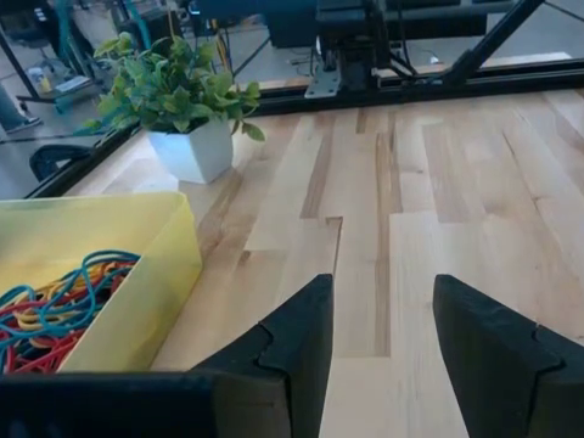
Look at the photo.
Measured left/right from the fingertips, the translucent yellow bin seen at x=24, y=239 sits 12.3 inches to the left.
To be level with the translucent yellow bin, the gripper must still advance 9.3 inches.
